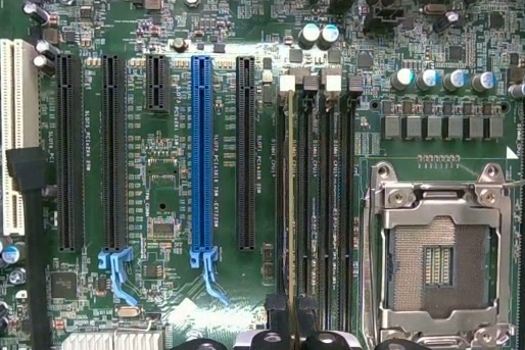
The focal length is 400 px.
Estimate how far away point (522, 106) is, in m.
0.20
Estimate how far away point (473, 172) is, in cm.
20.0
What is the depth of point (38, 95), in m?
0.18
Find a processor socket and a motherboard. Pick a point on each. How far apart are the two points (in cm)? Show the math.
Processor socket: at (441, 238), depth ~ 19.7 cm
Motherboard: at (253, 136), depth ~ 19.1 cm
Offset across the image ~ 10.5 cm
Depth offset = 19.7 - 19.1 = 0.6 cm
Total distance = sqrt(offset across the image**2 + depth offset**2) = sqrt(10.5**2 + 0.6**2) = 10.5 cm
